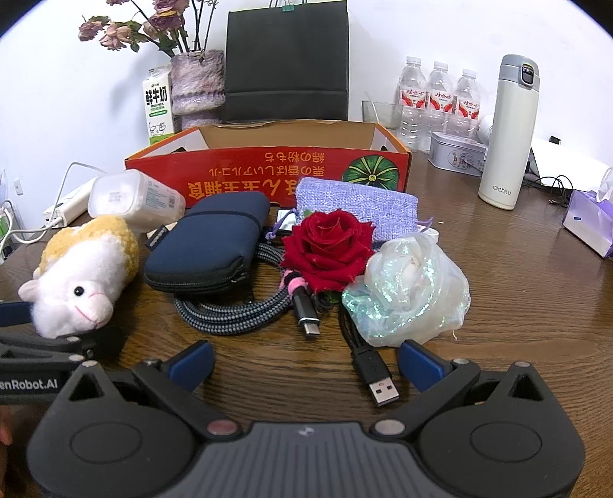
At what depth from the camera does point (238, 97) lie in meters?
0.489

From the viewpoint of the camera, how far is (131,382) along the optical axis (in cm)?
7.4

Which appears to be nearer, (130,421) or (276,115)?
(130,421)

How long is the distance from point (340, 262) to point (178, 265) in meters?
0.095

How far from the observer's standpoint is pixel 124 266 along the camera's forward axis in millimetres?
166

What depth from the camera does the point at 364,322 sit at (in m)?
0.142

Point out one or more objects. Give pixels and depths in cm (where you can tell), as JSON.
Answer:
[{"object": "USB plug", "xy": [377, 383], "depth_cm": 13.2}, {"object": "navy pouch", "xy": [207, 245], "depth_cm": 16.7}, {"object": "tissue pack", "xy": [590, 222]}, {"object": "metal tin", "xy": [458, 153], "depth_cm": 44.2}, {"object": "purple cloth bag", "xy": [356, 207]}, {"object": "white thermos", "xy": [510, 130], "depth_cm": 27.1}]

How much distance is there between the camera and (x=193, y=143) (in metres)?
0.422

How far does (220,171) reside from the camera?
27.4cm

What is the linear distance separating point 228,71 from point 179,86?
11.4cm

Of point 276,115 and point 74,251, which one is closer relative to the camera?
point 74,251

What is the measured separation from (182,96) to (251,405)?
2.027 feet

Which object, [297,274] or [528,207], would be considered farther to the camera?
[528,207]

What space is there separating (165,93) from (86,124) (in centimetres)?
44.5

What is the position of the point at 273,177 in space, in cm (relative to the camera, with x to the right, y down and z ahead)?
(-3.7, -10.0, 27.8)

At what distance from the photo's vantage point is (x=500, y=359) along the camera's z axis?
0.147 meters

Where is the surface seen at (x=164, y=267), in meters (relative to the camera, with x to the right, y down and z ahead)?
(-0.086, -0.005, 0.153)

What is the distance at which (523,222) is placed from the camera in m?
0.307
